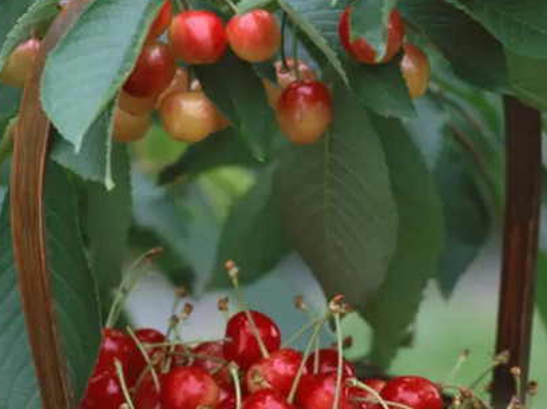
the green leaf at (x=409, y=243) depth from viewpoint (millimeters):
785
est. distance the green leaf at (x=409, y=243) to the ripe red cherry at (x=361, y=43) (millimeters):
151
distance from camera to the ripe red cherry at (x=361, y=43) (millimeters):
658
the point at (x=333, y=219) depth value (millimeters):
748
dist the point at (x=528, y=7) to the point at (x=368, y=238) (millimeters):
132
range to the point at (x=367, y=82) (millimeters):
664
